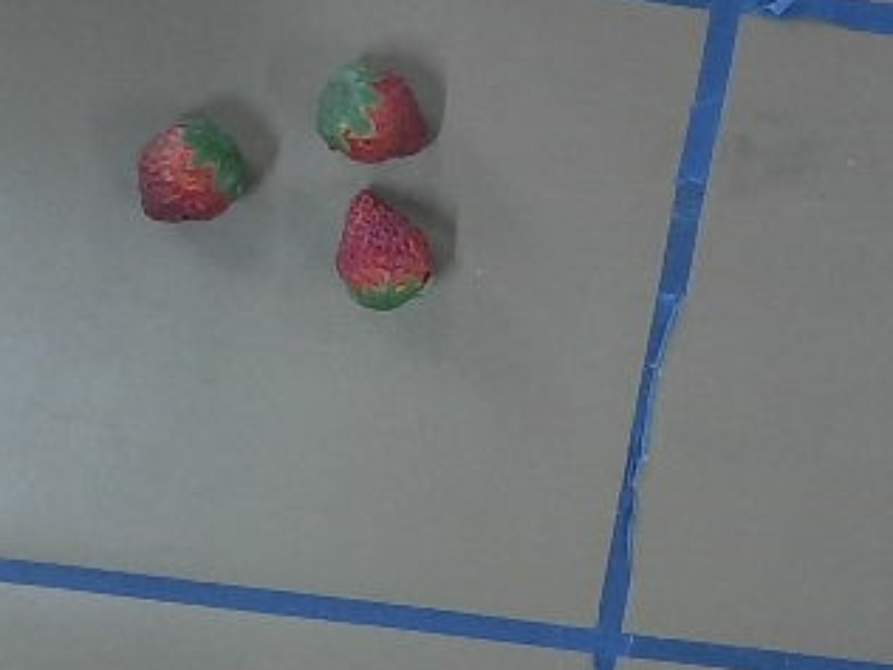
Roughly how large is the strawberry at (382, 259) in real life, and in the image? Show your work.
Actual span ≈ 3.2 cm
Edges: (346, 223), (416, 293)
Span in pixels = √((416 − 346)² + (293 − 223)²) = 99 px
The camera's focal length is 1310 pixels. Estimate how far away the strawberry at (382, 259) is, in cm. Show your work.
Distance = focal length × actual span ÷ span in pixels = 1310 × 3.2 ÷ 99 = 42.3 cm
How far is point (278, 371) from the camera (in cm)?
46.2
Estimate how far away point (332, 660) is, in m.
0.494
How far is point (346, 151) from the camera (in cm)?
41.6
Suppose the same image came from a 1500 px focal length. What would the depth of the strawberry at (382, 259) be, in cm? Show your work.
Distance = focal length × actual span ÷ span in pixels = 1500 × 3.2 ÷ 99 = 48.5 cm
